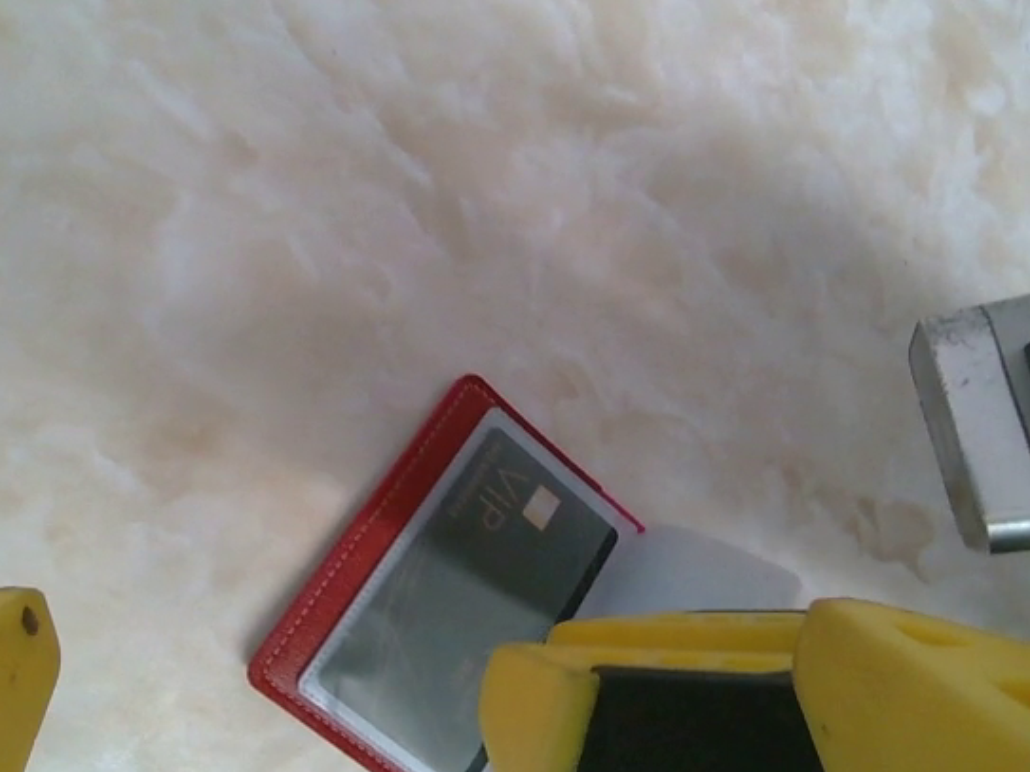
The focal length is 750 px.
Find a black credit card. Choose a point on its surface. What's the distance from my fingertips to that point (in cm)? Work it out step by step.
Where the fingertips would meet: at (426, 631), depth ~ 9.4 cm
Black credit card: at (511, 551), depth ~ 21.4 cm
Ahead = object depth - fingertip depth = 21.4 - 9.4 = 12.0 cm
Right of the fingertips ~ 2.5 cm
Down from the fingertips ~ 2.1 cm
Straight-line distance = sqrt(ahead**2 + right**2 + down**2) = sqrt(12.0**2 + 2.5**2 + 2.1**2) = 12.4 cm
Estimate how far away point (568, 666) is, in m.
0.122
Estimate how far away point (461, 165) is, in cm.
23.7
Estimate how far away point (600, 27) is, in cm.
26.4
